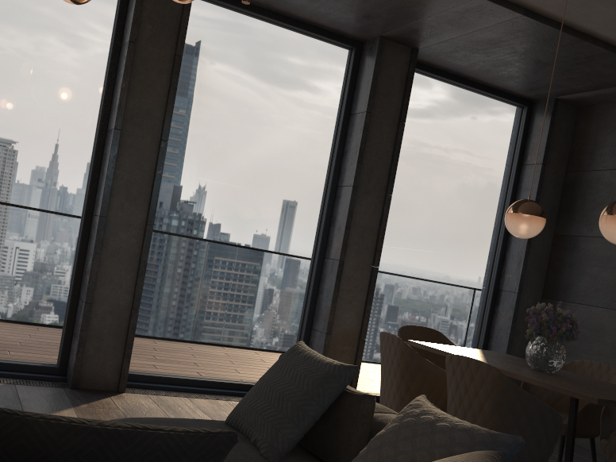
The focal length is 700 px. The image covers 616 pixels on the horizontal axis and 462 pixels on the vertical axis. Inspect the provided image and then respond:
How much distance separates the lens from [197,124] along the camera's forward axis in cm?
535

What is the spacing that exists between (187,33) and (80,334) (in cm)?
234

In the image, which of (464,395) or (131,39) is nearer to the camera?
(464,395)

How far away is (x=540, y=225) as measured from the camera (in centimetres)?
424

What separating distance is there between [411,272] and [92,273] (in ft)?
9.39

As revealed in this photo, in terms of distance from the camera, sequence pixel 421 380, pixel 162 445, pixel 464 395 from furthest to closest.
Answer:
1. pixel 421 380
2. pixel 464 395
3. pixel 162 445

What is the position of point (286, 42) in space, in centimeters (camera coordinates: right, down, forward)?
(-17, -148, 566)

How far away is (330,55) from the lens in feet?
19.2

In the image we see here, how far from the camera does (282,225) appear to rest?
5703 mm

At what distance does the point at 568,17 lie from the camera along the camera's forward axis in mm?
4872

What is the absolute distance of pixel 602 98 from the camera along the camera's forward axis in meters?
6.35

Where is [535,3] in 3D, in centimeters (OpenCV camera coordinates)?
(147, -147, 474)

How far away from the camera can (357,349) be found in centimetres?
575

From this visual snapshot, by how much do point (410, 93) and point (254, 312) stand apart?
2.19 meters

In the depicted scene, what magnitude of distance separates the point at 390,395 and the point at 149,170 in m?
2.33

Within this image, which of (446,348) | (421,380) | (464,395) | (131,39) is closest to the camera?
(464,395)

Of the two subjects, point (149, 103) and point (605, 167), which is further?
point (605, 167)

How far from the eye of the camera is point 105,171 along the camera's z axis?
15.8 ft

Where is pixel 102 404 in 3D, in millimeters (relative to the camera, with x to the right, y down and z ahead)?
(-1335, 1122, 4431)

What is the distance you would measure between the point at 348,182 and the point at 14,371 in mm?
2896

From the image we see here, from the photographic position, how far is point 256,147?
5576 mm

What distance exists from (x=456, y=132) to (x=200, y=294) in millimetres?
2772

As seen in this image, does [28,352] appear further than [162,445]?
Yes
